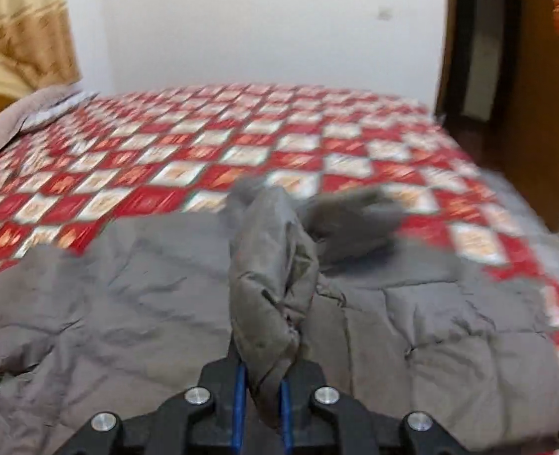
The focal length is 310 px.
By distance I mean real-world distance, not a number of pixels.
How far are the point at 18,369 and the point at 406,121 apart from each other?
3.108 ft

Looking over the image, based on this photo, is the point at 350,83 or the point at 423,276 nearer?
the point at 423,276

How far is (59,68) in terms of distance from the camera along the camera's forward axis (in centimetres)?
130.8

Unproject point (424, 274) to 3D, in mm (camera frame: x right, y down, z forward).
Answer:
(141, 42, 268)

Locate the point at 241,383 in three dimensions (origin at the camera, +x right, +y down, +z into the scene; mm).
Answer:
(-11, 46, 82)

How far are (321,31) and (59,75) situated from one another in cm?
164.1

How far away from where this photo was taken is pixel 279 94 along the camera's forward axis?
3.256 feet

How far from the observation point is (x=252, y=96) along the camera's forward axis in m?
0.972

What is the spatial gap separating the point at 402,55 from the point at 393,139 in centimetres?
149.5

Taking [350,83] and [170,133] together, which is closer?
[170,133]

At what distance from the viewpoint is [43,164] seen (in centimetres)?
60.3

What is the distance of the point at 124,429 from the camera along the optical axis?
0.058 metres

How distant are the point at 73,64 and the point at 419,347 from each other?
7.181 ft

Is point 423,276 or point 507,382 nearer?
point 507,382

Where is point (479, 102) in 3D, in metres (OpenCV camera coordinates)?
(2.522, -1.629, 2.986)

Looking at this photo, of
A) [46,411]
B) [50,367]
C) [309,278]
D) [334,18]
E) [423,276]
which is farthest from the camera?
[334,18]

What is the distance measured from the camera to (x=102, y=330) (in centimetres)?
21.8

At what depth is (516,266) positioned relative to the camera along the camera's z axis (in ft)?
1.029

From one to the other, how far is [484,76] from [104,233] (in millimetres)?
4167

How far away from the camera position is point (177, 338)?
0.220 meters

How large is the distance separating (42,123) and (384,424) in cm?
145.7

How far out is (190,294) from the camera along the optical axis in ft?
0.850

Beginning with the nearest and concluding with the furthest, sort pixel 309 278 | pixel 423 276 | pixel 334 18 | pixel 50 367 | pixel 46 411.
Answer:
1. pixel 309 278
2. pixel 46 411
3. pixel 50 367
4. pixel 423 276
5. pixel 334 18
